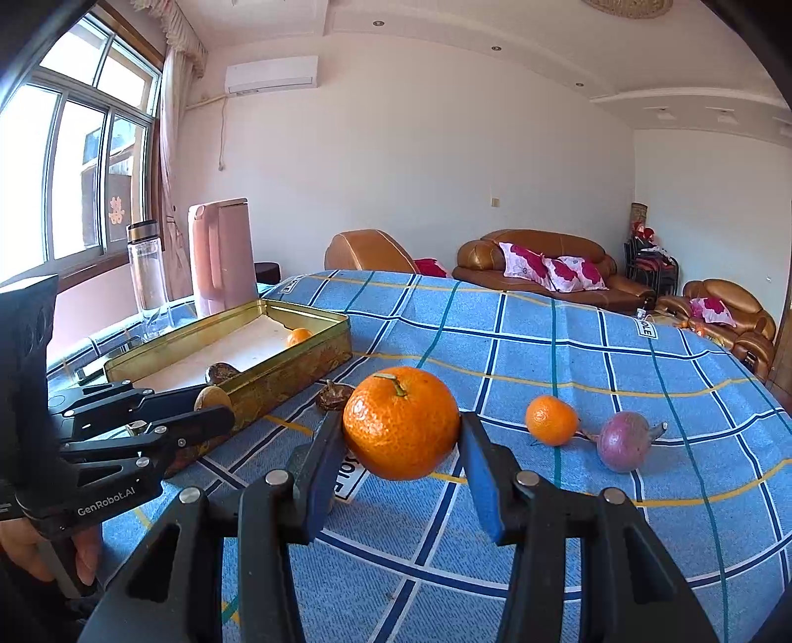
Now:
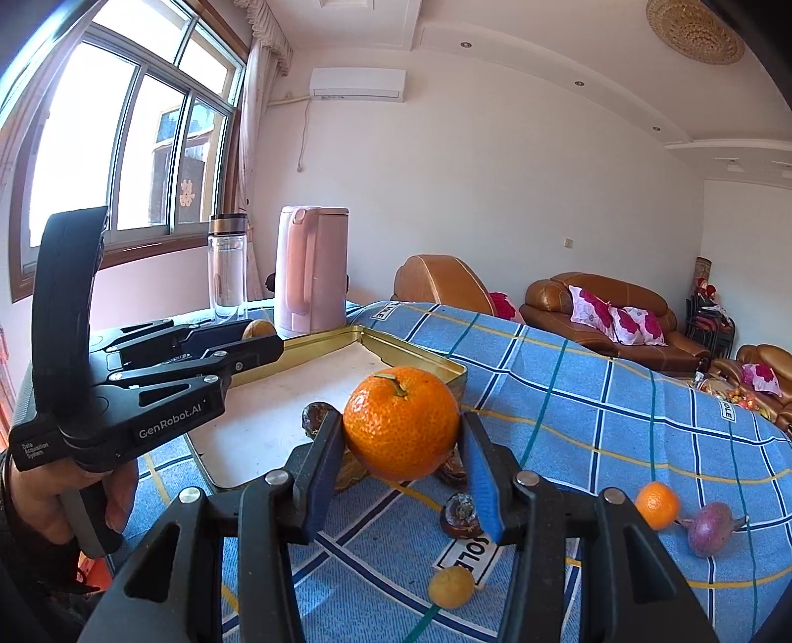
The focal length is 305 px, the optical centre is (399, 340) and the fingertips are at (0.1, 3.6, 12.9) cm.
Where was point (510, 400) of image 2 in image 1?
[399, 341]
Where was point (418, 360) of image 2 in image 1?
[316, 320]
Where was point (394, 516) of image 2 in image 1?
[278, 445]
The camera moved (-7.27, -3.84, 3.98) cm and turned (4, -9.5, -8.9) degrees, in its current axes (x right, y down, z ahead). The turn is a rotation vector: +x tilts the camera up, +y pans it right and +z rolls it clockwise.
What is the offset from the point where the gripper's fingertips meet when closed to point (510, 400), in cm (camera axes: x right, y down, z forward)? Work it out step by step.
In image 1: (399, 341)
Lens distortion: too large to triangulate
Depth by eye ≈ 34.9 cm
Right of the camera ≈ 13.5 cm
Down from the camera ≈ 7.3 cm
Offset = (right, down, depth) − fingertips = (13.5, 7.3, 34.9) − (0.1, 3.6, 12.9) = (13.4, 3.7, 22.0) cm
Between the fingers? no
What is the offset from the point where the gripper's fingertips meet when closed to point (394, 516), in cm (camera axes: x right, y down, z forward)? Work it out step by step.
In image 1: (278, 445)
Lens distortion: too large to triangulate
Depth by eye ≈ 19.5 cm
Right of the camera ≈ -0.4 cm
Down from the camera ≈ 12.8 cm
Offset = (right, down, depth) − fingertips = (-0.4, 12.8, 19.5) − (0.1, 3.6, 12.9) = (-0.5, 9.2, 6.6) cm
Between the fingers? no
